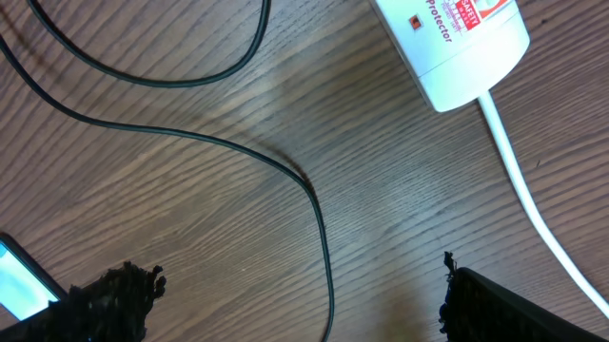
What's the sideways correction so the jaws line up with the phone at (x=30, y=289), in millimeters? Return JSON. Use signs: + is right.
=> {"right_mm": -288}
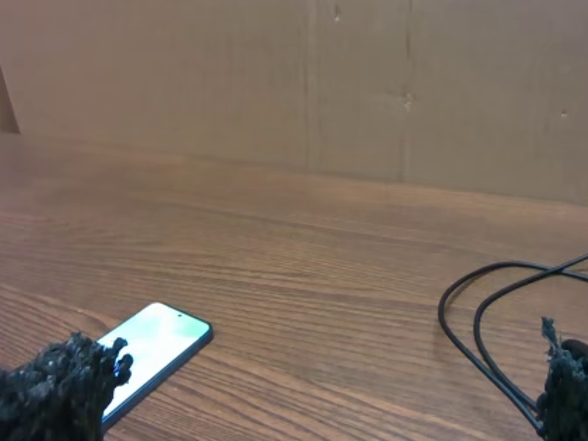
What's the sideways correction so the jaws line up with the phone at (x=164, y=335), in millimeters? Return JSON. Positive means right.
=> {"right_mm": -138}
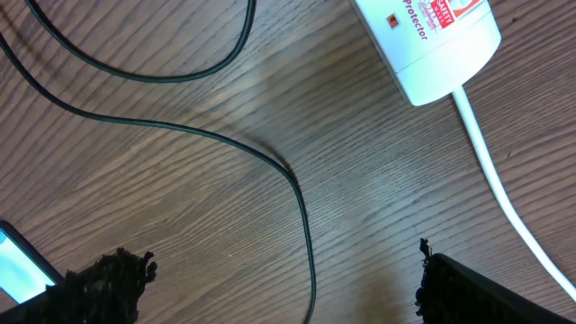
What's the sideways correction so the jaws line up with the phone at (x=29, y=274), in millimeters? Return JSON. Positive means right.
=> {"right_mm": -288}
